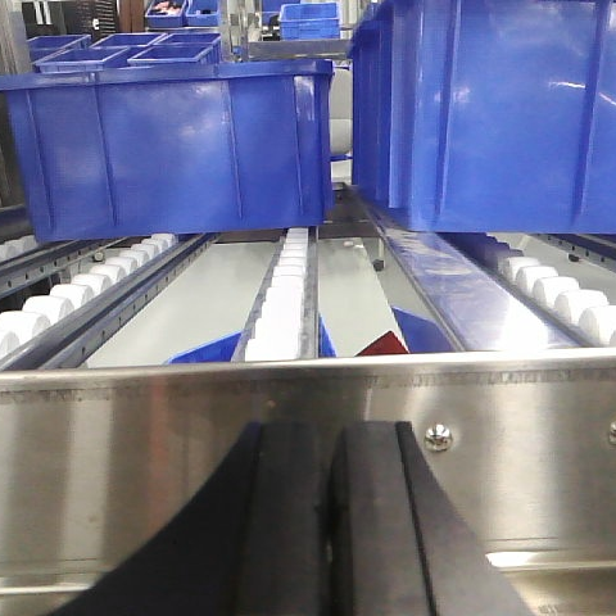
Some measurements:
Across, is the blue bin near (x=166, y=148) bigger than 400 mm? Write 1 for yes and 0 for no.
0
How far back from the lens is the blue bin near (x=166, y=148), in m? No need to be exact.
0.66 m
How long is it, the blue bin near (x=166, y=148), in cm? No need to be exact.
32 cm
